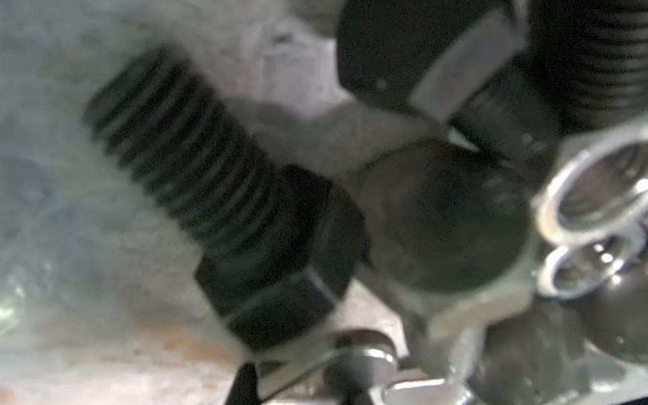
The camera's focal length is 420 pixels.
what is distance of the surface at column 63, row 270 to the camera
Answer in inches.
Roughly 2.7 in from the viewpoint.
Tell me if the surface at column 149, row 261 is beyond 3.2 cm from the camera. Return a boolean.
True
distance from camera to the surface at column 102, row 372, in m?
Somewhere near 0.090 m.
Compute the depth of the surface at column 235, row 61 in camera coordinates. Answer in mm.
Its depth is about 51 mm.
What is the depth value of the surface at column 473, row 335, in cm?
The camera is 8.1 cm from the surface at column 473, row 335.
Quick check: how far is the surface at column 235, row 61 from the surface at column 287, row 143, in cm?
Just about 1.5 cm.
